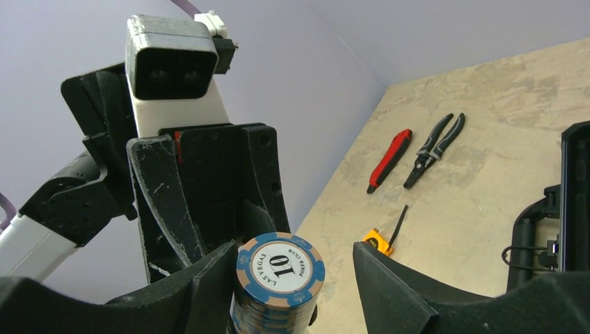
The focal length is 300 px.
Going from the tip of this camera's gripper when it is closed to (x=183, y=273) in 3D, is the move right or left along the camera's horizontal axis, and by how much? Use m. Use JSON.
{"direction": "left", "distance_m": 0.035}

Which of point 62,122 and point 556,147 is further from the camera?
point 62,122

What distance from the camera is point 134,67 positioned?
15.3 centimetres

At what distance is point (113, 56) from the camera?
607 mm

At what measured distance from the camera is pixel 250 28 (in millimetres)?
723

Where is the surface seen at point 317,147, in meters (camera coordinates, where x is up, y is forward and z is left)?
(0.062, 0.823, -0.047)

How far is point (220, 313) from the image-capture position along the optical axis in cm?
10.5

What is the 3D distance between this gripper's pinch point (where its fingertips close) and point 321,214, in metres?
0.608

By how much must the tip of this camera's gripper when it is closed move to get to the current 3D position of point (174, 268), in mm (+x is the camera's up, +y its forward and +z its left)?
(-21, 27, 70)

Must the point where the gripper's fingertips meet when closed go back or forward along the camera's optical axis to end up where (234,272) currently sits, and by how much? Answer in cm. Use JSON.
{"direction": "back", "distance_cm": 1.8}

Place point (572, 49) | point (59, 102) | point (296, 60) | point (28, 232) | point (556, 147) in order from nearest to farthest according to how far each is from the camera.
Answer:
point (28, 232) → point (556, 147) → point (572, 49) → point (59, 102) → point (296, 60)

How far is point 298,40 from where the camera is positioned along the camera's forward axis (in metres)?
0.776

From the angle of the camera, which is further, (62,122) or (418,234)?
(62,122)

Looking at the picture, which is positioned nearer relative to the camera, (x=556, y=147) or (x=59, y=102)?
(x=556, y=147)

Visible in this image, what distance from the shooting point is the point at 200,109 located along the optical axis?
191 millimetres

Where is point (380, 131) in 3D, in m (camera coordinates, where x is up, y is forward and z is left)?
(0.099, 0.765, -0.204)

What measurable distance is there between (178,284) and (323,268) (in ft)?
0.231

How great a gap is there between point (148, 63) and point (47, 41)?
1.971 feet

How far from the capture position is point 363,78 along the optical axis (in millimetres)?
867

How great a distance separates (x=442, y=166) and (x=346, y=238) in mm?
232

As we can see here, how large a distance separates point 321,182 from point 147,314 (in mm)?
786

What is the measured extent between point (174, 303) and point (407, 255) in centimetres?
47.3

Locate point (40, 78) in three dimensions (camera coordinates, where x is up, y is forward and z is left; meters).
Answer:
(0.174, 0.562, 0.489)

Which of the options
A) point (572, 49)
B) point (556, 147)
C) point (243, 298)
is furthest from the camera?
point (572, 49)

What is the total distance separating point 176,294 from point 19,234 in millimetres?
278

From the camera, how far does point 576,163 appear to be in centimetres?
33.3

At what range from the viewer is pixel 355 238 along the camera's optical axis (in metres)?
0.603
